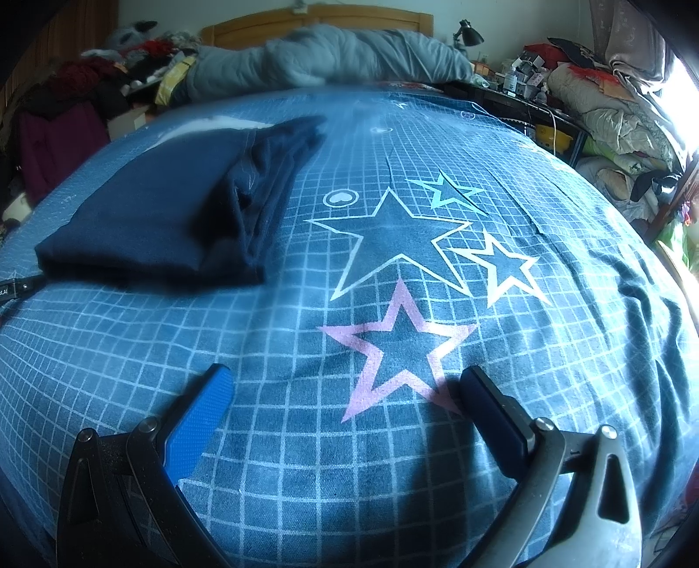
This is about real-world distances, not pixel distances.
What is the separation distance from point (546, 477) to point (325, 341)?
0.108m

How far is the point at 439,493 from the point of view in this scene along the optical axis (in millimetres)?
79

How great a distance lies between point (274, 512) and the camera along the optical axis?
7.4cm

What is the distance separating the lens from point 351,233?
0.183m

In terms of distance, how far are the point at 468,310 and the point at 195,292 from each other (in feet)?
0.526

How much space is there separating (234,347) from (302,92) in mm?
994

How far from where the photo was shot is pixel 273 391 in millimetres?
111

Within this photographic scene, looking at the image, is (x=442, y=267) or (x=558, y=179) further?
(x=558, y=179)

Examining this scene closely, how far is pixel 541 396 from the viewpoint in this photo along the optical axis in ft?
0.345

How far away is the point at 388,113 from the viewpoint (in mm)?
499

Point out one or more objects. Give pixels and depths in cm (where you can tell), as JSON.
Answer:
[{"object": "wooden headboard", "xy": [315, 19]}, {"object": "grey quilt", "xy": [331, 59]}, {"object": "lamp", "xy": [467, 32]}, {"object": "sheet", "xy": [305, 437], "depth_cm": 9.8}]

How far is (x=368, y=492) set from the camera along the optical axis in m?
0.081

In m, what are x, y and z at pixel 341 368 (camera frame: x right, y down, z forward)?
(-0.003, 0.032, 0.119)

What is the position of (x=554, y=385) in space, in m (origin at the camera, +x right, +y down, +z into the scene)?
(0.110, 0.047, 0.108)

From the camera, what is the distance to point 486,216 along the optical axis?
0.203 metres

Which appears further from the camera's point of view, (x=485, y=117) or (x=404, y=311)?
(x=485, y=117)

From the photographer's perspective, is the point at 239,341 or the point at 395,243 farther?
the point at 395,243

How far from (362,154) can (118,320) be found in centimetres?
29.5
